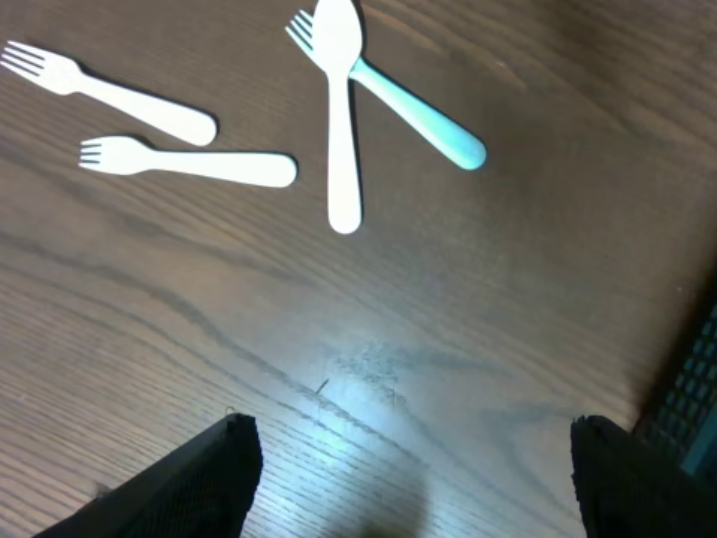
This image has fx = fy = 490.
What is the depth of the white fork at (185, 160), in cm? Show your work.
Physical span ≈ 16.0 cm
Endpoints: (80, 152), (296, 169)
Span in pixels = √((296 - 80)² + (169 - 152)²) = 217 px
Depth = focal length · physical span / span in pixels = 490 · 16.0 / 217 = 36.1 cm
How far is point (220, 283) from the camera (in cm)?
34.2
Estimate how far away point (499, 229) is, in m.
0.331
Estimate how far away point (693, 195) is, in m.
0.323
